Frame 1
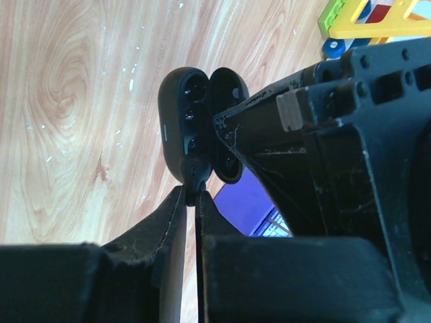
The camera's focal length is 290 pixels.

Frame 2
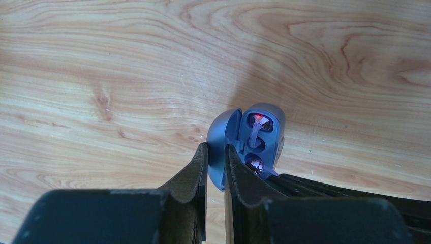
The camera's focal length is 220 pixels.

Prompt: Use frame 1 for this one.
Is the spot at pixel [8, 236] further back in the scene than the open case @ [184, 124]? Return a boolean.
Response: true

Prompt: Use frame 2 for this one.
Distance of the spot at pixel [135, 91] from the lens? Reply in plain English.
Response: I'd say 19.3 cm.

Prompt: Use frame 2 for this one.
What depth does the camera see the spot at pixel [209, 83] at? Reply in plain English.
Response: It's 17.8 cm away.

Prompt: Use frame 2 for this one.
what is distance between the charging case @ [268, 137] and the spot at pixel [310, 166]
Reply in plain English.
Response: ~7.9 cm

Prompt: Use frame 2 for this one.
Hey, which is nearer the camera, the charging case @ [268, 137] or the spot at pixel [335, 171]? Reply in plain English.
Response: The charging case @ [268, 137] is closer to the camera.

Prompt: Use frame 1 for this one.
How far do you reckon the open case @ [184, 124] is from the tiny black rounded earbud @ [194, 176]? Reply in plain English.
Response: The distance is about 2.7 cm.

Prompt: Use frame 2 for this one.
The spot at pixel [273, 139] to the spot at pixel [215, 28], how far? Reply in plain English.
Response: It's about 8.9 cm.

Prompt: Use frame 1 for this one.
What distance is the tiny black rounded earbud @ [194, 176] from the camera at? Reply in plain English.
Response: Approximately 14.7 cm.

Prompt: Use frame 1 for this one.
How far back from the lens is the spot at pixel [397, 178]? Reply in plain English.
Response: Depth: 6.8 cm.

